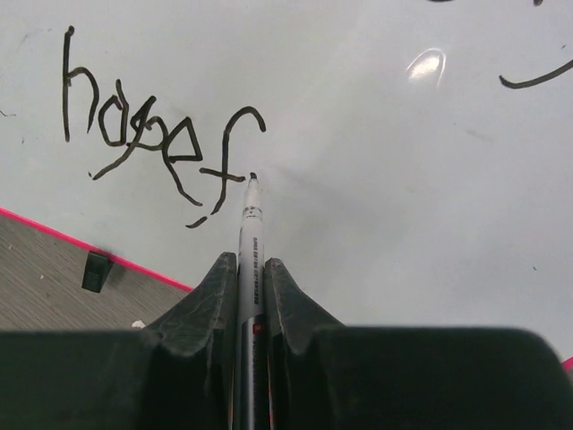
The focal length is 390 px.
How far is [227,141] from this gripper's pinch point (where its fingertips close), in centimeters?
7.7

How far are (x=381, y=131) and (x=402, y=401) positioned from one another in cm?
15.9

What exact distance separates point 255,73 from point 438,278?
0.14 m

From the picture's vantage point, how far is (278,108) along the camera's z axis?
0.597ft

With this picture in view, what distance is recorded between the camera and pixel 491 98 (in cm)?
16.1

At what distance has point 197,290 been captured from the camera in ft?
0.35

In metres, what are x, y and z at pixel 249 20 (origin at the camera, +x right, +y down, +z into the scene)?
(-0.016, -0.082, 0.163)

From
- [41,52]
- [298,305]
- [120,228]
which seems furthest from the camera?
[120,228]

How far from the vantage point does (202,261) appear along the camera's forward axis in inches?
9.71

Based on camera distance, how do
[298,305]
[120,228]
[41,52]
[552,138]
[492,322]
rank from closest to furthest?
[298,305], [552,138], [41,52], [492,322], [120,228]

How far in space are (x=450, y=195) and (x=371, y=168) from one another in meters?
0.04

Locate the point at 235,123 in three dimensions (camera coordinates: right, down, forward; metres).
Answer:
(-0.026, -0.045, 0.190)

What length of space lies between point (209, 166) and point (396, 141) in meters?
0.10

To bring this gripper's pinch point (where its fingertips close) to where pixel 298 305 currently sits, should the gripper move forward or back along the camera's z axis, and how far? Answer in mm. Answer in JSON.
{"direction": "back", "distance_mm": 52}

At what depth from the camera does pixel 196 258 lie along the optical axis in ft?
0.81

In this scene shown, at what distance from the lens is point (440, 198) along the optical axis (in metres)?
0.19

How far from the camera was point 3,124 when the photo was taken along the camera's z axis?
0.22 metres

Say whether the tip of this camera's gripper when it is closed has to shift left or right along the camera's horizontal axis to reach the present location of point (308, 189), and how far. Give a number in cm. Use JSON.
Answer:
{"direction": "right", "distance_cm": 2.4}

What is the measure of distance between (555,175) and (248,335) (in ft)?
0.49

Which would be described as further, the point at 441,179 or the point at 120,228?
the point at 120,228

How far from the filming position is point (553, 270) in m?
0.20

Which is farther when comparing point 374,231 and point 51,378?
point 374,231

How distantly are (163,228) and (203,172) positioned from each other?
5.4cm

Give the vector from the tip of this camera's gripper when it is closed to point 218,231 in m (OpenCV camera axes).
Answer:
(-0.028, -0.010, 0.082)

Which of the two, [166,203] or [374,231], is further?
[166,203]

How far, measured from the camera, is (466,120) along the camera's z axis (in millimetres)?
167

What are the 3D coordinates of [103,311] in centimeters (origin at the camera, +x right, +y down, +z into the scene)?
(-13.6, 7.2, 27.8)
